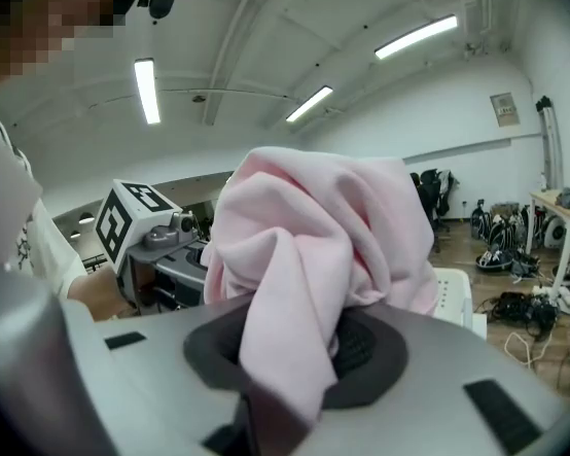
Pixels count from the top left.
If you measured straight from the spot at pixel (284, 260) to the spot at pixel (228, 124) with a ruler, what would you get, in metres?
approximately 4.45 metres

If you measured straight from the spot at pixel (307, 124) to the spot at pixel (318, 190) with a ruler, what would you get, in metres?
approximately 4.62 metres

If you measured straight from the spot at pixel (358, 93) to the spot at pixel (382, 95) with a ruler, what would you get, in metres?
approximately 0.53 metres

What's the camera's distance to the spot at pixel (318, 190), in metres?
approximately 0.08 metres

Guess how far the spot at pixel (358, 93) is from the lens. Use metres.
approximately 2.49 metres

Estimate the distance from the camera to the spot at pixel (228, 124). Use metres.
approximately 3.36 metres

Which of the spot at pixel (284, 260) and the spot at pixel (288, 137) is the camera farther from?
the spot at pixel (288, 137)

